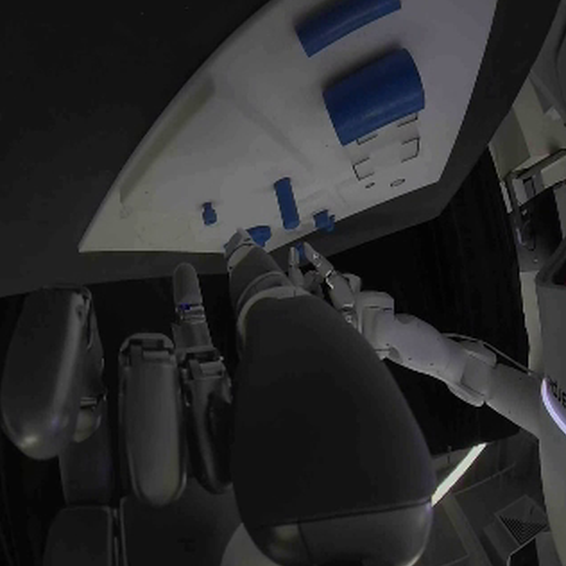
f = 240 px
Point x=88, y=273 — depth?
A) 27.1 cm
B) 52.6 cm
A
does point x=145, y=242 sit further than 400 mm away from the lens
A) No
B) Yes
A
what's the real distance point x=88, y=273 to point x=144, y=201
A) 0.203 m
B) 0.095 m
A
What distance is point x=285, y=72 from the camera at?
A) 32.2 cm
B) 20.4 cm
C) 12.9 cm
C
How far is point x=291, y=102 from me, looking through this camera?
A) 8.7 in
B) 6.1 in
B
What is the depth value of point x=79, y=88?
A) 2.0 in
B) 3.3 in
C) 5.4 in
B
